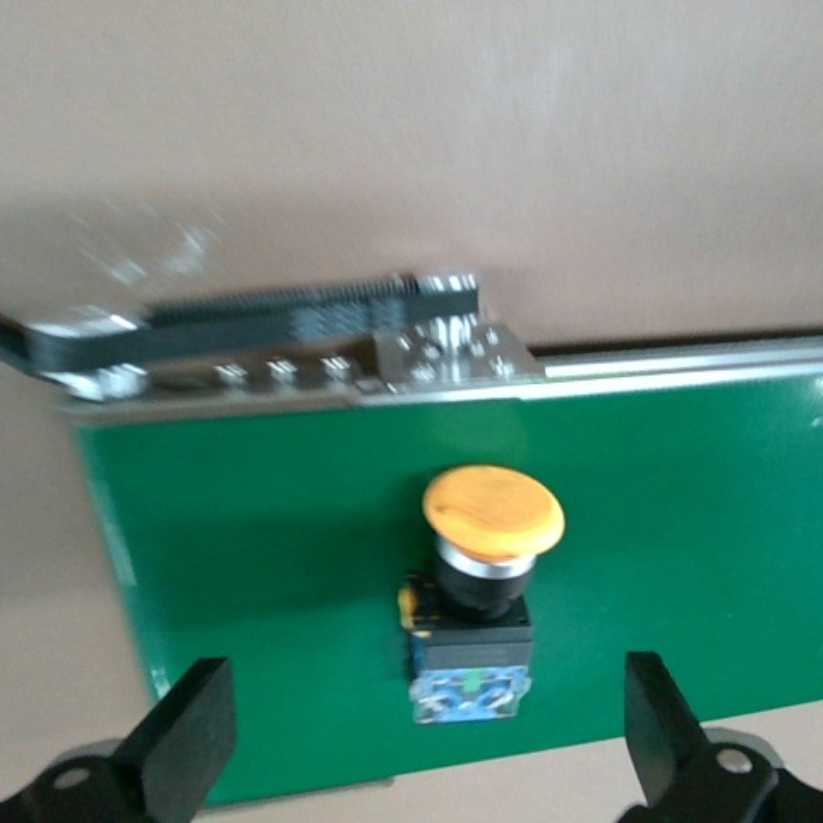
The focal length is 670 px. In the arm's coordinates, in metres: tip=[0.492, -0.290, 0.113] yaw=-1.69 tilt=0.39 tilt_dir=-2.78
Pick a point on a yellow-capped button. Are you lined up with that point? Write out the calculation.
Yellow-capped button: at (480, 592)
Where the gripper would land: (411, 549)
Gap right in the picture ≈ 0.019 m
Gap up in the picture ≈ -0.004 m
Picture right, in the arm's axes = (cos(yaw), sin(yaw)) = (cos(-1.69), sin(-1.69)) = (-0.119, -0.993)
Picture up, in the arm's axes = (-sin(yaw), cos(yaw)) = (0.993, -0.119)
Move = gap right * picture right + gap up * picture up = 0.019 * (-0.119, -0.993) + (-0.004) * (0.993, -0.119) = (-0.006, -0.018) m
Target = tip + move = (0.492, -0.290) + (-0.006, -0.018) = (0.486, -0.308) m
Length of the move = sqrt((-0.006)^2 + (-0.018)^2) = 0.019 m
Lined up (within 0.02 m)? 0.019 < 0.02, so yes
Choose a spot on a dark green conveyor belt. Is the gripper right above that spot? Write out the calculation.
Dark green conveyor belt: at (777, 547)
Where the gripper would land: (411, 549)
Gap right in the picture ≈ 0.131 m
Gap up in the picture ≈ -0.019 m
Picture right, in the arm's axes = (cos(yaw), sin(yaw)) = (cos(-1.69), sin(-1.69)) = (-0.119, -0.993)
Picture up, in the arm's axes = (-sin(yaw), cos(yaw)) = (0.993, -0.119)
Move = gap right * picture right + gap up * picture up = 0.131 * (-0.119, -0.993) + (-0.019) * (0.993, -0.119) = (-0.034, -0.128) m
Target = tip + move = (0.492, -0.290) + (-0.034, -0.128) = (0.458, -0.418) m
Length of the move = sqrt((-0.034)^2 + (-0.128)^2) = 0.132 m
Lined up (within 0.02 m)? 0.132 >= 0.02, so no
